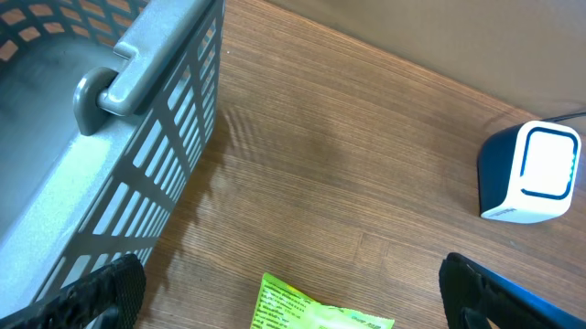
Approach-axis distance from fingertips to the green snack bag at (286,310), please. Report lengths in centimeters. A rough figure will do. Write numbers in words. fourteen centimetres
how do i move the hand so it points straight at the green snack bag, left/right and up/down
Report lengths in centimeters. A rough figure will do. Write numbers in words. left: one centimetre, then down: twenty centimetres
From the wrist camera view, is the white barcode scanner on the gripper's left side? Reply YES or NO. NO
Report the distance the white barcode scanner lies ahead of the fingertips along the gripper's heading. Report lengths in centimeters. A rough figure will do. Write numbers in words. twenty-six centimetres
